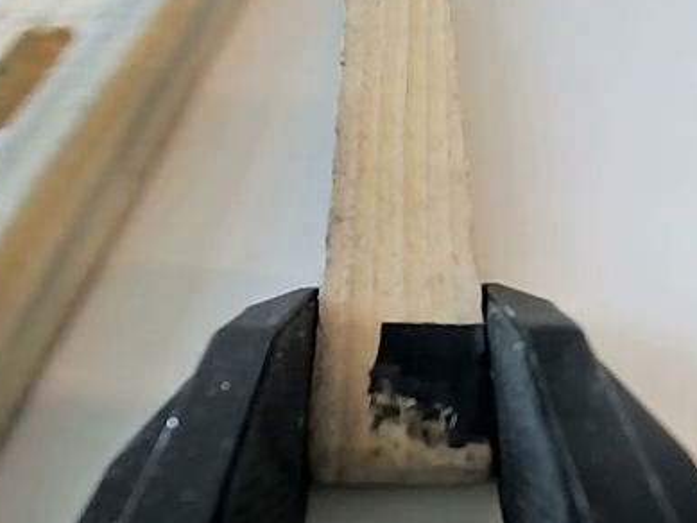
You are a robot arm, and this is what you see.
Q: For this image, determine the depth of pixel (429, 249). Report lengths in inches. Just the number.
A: 3.8
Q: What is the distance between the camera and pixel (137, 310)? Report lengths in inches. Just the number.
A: 4.4
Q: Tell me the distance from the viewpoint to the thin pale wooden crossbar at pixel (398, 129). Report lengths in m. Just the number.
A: 0.113
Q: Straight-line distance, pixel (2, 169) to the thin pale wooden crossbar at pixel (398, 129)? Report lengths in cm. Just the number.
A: 7.2
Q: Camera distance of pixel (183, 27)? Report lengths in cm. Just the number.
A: 13.9
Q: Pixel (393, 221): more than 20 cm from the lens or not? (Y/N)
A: N
